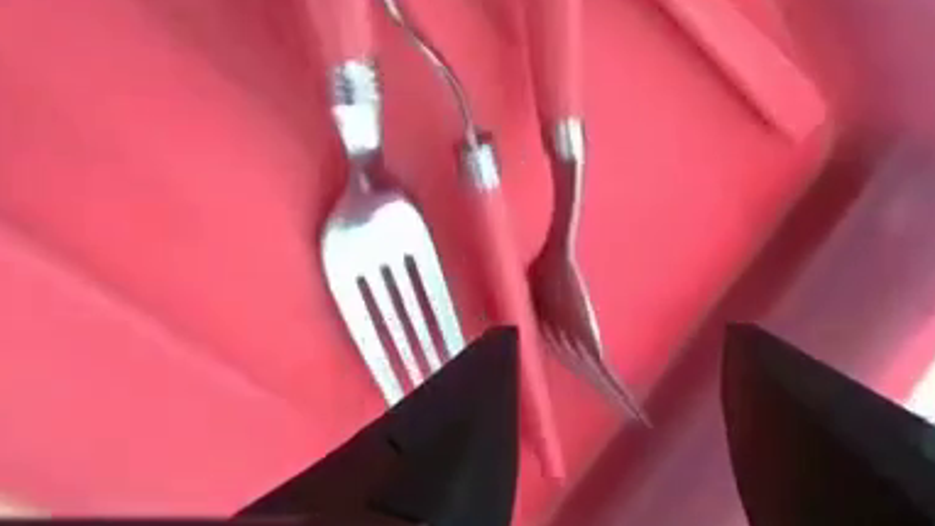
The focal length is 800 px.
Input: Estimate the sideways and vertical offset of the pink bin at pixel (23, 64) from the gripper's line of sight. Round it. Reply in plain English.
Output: Move 10 centimeters to the left and 3 centimeters up to align with the pink bin at pixel (23, 64).
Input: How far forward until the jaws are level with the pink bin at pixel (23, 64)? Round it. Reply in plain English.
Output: Roughly 4 centimeters ahead of the tips.
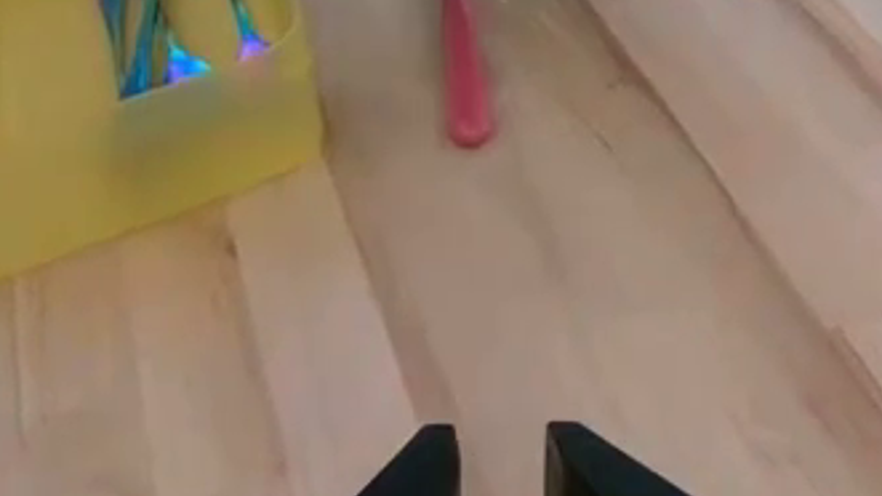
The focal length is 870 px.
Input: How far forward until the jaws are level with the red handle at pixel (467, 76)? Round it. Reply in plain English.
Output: Roughly 29 centimeters ahead of the tips.
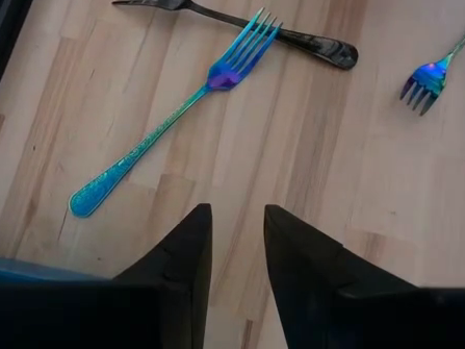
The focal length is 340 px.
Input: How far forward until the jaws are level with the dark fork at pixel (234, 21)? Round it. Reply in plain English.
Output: Roughly 19 centimeters ahead of the tips.
